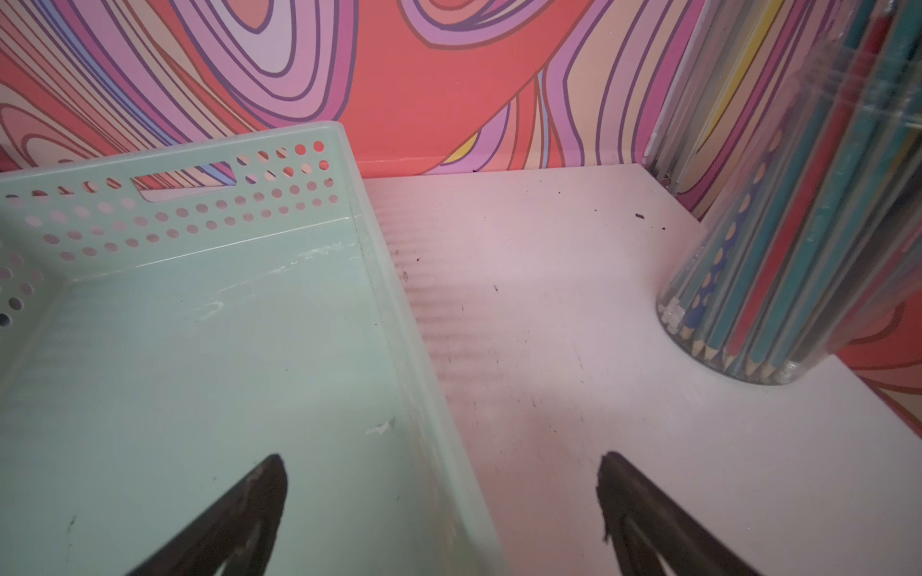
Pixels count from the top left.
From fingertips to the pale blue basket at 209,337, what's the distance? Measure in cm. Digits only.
20.7
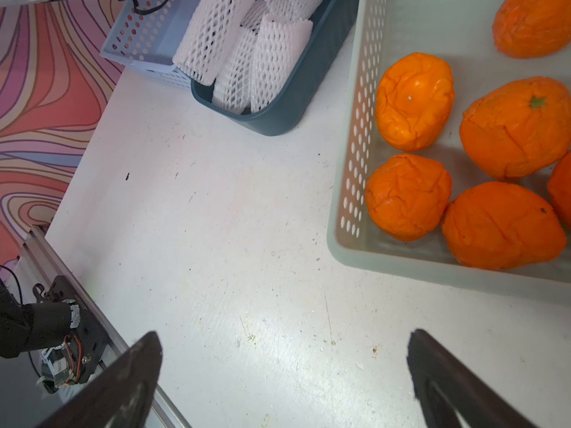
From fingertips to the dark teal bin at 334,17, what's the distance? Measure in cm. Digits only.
31.0
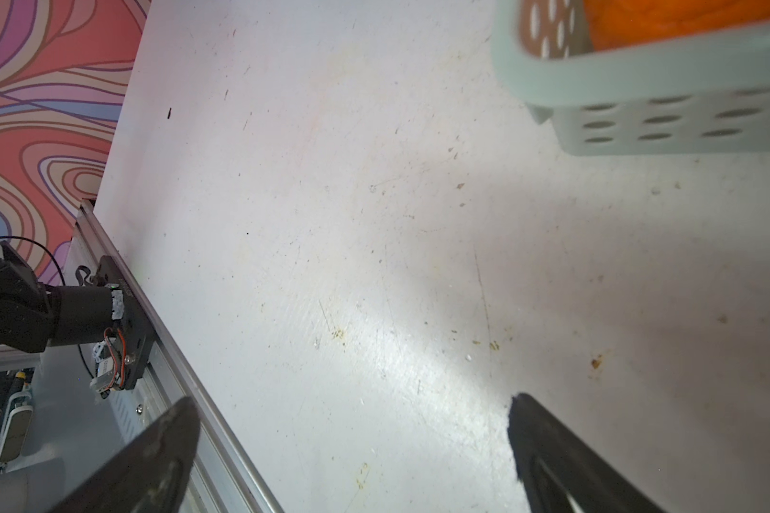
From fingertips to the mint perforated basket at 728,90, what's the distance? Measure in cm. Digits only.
10.6
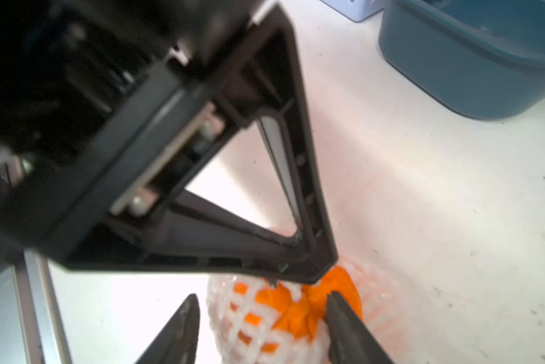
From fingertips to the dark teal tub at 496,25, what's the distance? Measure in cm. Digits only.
35.3
